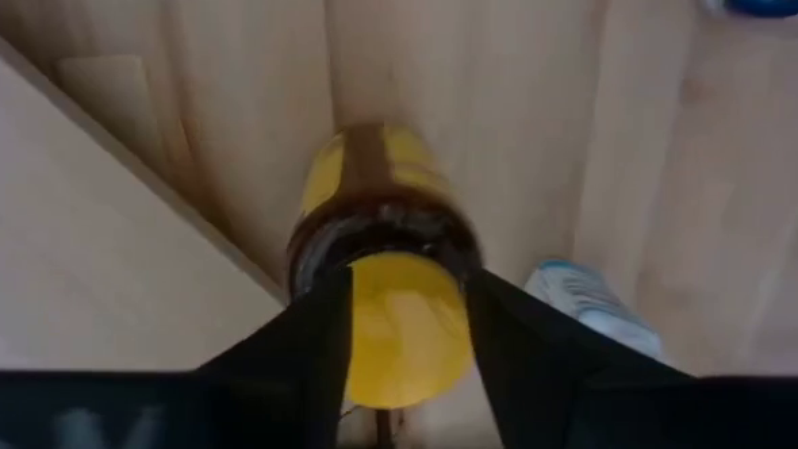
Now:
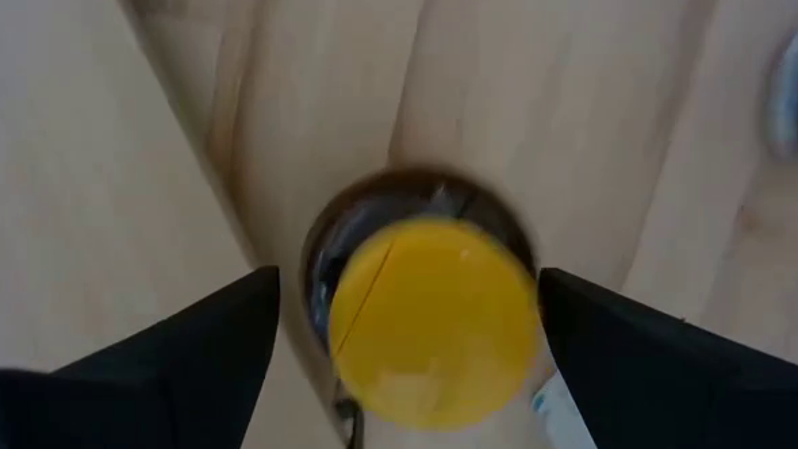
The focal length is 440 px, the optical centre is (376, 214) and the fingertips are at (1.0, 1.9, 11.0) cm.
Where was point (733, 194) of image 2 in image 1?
[674, 65]
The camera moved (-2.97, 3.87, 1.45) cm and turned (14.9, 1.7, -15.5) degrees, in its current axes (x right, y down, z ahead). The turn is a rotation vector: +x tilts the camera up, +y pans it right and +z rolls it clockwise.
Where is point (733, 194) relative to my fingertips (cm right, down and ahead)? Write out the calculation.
In image 1: (674, 65)
Lens distortion: small
Corrected for the turn = (674, 65) rotated by (-14.9, -1.7, 15.5) degrees = (660, 263)
Shift in x = 660 - 733 = -73 px
Pixels from centre = 660 - 376 = 284 px
Depth = (focal length * move right - pixels from centre * move ahead) / shift = (440 * (-2.97) - 284 * 1.45) / (-73) = (-1306.8 - 411.8) / (-73) = -1718.6 / (-73) = 23.5 cm
Right of the camera ≈ 19.4 cm
Down from the camera ≈ -1.1 cm
Offset = (right, down, depth) - fingertips = (19.4, -1.1, 23.5) - (1.0, 1.9, 11.0) = (18.4, -3.0, 12.5) cm
If I closed now, would that point be between the fingertips? no
